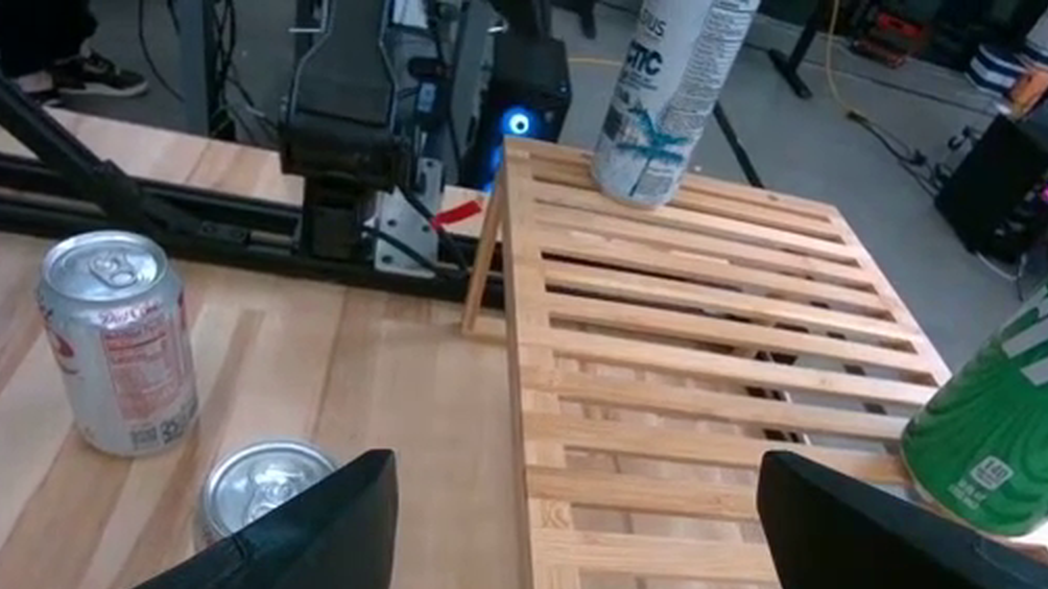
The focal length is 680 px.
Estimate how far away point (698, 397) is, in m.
0.309
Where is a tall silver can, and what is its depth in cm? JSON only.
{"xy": [687, 42], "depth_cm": 34.7}
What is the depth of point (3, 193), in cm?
52.3
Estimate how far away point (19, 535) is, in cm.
35.2
